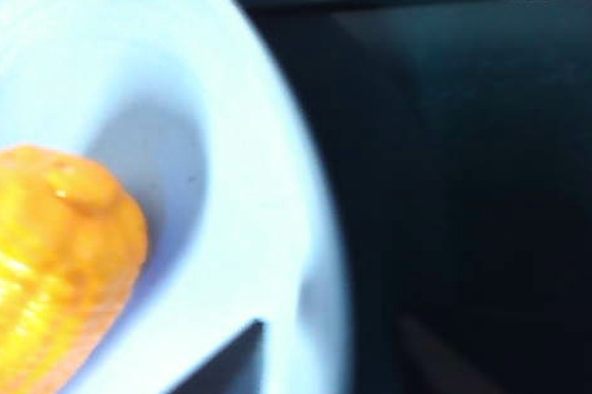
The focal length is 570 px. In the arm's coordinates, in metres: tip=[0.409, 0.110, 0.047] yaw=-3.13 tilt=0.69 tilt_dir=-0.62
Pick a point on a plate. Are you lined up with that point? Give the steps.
Plate: at (74, 32)
Where the gripper would land if it went straight down: (355, 328)
Offset right in the picture: about -0.085 m
Offset up in the picture: about 0.077 m
Picture right, in the arm's axes = (cos(yaw), sin(yaw)) = (cos(-3.13), sin(-3.13)) = (-1.000, -0.012)
Picture up, in the arm's axes = (-sin(yaw), cos(yaw)) = (0.012, -1.000)
Move = offset right * picture right + offset up * picture up = -0.085 * (-1.000, -0.012) + 0.077 * (0.012, -1.000) = (0.086, -0.076) m
New position = tip + move = (0.409, 0.110) + (0.086, -0.076) = (0.495, 0.034) m
Length of the move = sqrt(0.086^2 + (-0.076)^2) = 0.115 m
Lined up (within 0.02 m)? 0.115 >= 0.02, so no
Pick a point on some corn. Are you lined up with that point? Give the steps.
Corn: at (34, 257)
Where the gripper would land if it went straight down: (355, 328)
Offset right in the picture: about -0.051 m
Offset up in the picture: about 0.017 m
Picture right, in the arm's axes = (cos(yaw), sin(yaw)) = (cos(-3.13), sin(-3.13)) = (-1.000, -0.012)
Picture up, in the arm's axes = (-sin(yaw), cos(yaw)) = (0.012, -1.000)
Move = offset right * picture right + offset up * picture up = -0.051 * (-1.000, -0.012) + 0.017 * (0.012, -1.000) = (0.051, -0.016) m
New position = tip + move = (0.409, 0.110) + (0.051, -0.016) = (0.460, 0.094) m
Length of the move = sqrt(0.051^2 + (-0.016)^2) = 0.053 m
Lined up (within 0.02 m)? 0.053 >= 0.02, so no
